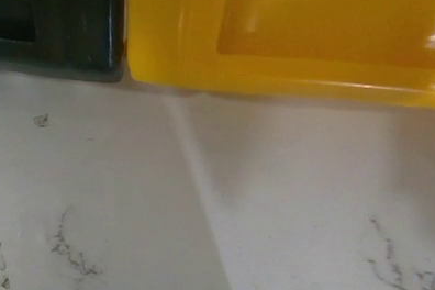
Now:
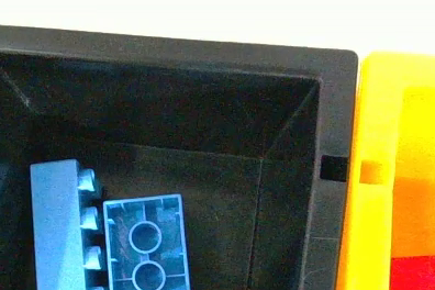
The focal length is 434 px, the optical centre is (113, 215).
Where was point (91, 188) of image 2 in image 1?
out of view
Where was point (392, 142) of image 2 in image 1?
out of view
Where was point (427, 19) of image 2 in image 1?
out of view
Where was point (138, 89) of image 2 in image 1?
out of view
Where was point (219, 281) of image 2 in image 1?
out of view
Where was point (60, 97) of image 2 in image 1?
out of view
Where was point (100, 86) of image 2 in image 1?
out of view
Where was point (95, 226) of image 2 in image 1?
out of view
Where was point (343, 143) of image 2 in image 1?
out of view
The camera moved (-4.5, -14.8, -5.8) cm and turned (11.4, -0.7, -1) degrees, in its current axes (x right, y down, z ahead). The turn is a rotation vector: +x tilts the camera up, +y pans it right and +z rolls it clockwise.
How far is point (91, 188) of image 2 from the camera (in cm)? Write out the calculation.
In image 1: out of view, so can't triangulate
Depth by eye ≈ 17.4 cm
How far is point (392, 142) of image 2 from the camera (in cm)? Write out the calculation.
In image 1: out of view, so can't triangulate
Depth by eye ≈ 11.3 cm
